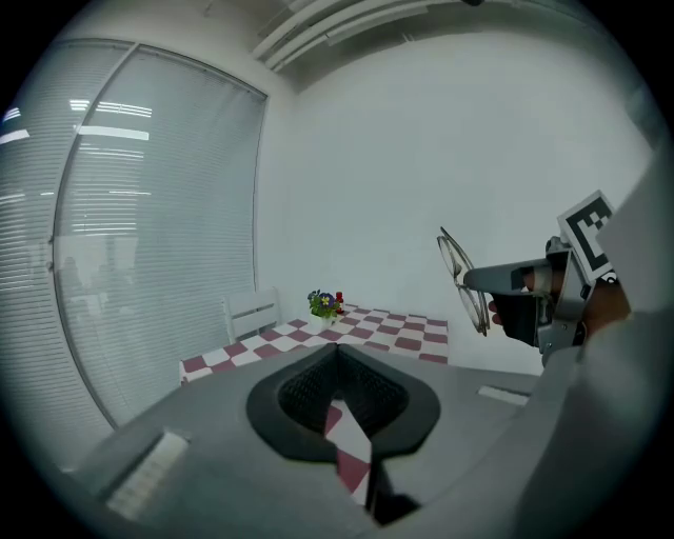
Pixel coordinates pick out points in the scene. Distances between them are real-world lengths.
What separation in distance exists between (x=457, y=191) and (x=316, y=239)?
0.792 metres

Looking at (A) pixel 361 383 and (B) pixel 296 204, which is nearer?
(A) pixel 361 383

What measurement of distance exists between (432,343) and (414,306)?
0.889 ft

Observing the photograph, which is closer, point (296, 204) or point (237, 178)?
point (237, 178)

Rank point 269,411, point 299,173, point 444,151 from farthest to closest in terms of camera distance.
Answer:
point 299,173 > point 444,151 > point 269,411

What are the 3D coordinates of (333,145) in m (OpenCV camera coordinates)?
(-0.024, -0.776, 0.857)

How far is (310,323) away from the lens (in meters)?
0.654

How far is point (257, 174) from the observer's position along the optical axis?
0.887 metres

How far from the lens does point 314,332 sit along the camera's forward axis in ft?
1.895

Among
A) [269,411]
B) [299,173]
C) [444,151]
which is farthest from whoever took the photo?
[299,173]

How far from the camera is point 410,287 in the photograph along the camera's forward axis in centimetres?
70.9

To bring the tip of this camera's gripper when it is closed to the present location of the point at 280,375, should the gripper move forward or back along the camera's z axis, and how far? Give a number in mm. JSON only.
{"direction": "back", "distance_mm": 44}

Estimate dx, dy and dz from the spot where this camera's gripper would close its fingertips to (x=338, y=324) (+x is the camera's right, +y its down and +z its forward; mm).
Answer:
(-2, 180, 528)

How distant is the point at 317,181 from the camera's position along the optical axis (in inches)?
36.95

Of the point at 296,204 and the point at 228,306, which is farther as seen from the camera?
the point at 296,204

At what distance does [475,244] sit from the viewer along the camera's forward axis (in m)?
0.541

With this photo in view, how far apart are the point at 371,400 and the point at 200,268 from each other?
3.098 feet

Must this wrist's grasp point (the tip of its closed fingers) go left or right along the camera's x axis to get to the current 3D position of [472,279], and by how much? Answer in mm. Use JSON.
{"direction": "right", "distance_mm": 153}

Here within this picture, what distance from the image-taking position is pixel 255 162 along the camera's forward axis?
2.858ft

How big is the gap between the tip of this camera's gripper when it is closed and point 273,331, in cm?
56.3

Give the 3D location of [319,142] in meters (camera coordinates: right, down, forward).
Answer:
(-0.119, -0.854, 0.908)

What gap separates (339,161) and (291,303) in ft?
3.248

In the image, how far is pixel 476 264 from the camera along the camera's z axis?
0.545m

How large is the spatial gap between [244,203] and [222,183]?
0.177 metres

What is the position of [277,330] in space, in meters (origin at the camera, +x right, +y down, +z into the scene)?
(-0.235, 0.243, 0.582)

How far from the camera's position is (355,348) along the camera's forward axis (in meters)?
0.095

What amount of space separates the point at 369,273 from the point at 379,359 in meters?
0.746
